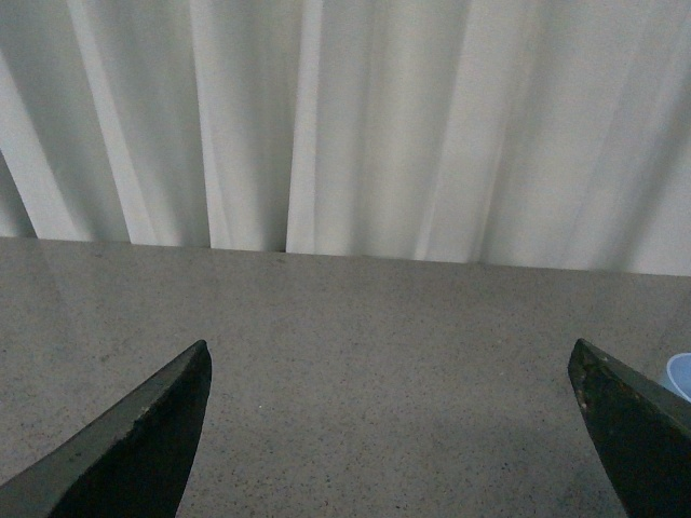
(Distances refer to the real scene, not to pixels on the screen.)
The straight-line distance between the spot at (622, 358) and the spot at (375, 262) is 34.6 centimetres.
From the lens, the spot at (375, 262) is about 67.3 centimetres away.
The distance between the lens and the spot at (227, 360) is 47.7 centimetres.
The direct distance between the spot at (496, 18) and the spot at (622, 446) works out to 51.8 centimetres.
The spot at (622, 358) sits 49.6 centimetres from the camera.
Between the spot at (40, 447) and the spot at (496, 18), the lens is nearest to the spot at (40, 447).
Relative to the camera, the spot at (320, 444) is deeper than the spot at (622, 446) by 30.9 centimetres.
